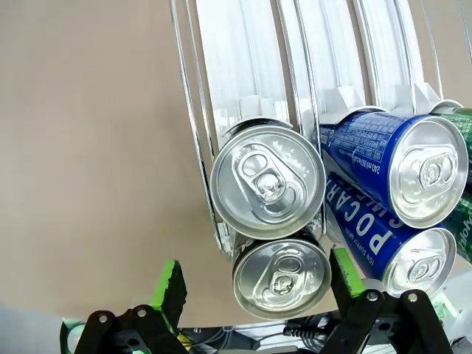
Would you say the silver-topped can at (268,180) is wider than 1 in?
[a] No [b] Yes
[b] Yes
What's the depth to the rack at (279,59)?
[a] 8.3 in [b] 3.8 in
[a] 8.3 in
